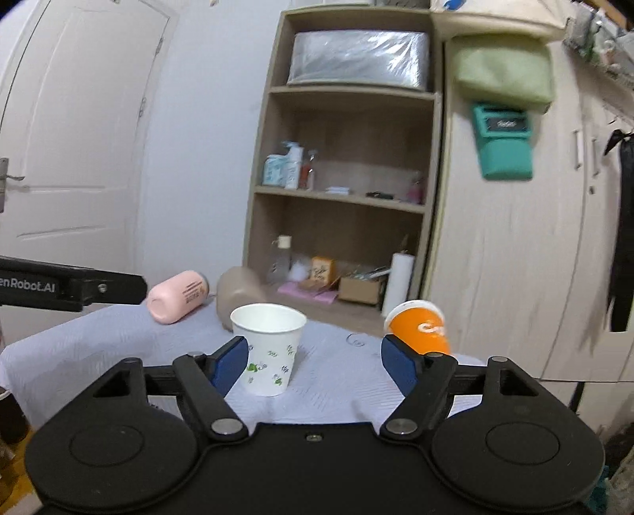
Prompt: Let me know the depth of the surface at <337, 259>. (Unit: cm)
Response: Approx. 103.1 centimetres.

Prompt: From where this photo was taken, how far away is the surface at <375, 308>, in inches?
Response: Approx. 33.5 inches.

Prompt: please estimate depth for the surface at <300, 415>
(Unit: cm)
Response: Approx. 25.6 centimetres.

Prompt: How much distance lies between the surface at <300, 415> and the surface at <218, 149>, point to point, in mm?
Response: Approx. 1222 millimetres.

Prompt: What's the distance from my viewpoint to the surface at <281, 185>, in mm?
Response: Approx. 795 millimetres.

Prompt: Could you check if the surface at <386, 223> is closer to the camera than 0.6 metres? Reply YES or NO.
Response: NO.

